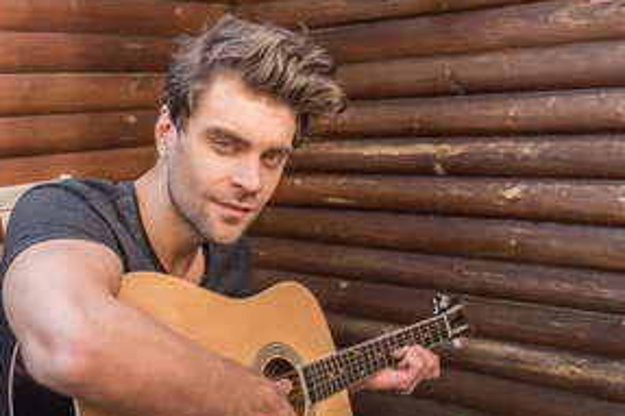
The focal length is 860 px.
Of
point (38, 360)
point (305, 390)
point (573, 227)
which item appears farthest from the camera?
point (573, 227)

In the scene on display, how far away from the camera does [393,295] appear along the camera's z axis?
295cm

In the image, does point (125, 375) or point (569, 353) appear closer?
point (125, 375)

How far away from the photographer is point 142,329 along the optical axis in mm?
1337

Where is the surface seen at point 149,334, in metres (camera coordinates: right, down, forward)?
(-0.26, 0.20, 1.34)

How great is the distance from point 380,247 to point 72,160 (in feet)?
3.52

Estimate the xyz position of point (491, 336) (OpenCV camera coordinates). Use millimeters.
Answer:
(549, 401, 2749)

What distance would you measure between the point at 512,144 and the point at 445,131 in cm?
23

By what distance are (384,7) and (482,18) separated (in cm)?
35

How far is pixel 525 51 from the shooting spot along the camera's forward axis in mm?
2617

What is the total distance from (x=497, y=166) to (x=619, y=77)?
425mm

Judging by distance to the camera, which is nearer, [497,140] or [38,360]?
[38,360]

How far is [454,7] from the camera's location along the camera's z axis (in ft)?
8.98

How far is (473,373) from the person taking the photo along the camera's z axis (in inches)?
110

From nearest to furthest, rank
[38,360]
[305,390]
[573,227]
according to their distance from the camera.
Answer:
1. [38,360]
2. [305,390]
3. [573,227]

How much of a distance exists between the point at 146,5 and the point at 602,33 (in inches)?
56.7

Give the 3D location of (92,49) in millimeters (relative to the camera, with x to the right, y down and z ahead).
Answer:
(-712, -514, 2749)

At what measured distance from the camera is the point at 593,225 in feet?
8.33

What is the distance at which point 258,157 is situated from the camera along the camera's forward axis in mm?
1687

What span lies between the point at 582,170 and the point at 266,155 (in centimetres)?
117

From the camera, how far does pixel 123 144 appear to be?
287 centimetres

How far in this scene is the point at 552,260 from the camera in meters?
2.61

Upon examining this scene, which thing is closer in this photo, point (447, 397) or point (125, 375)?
point (125, 375)
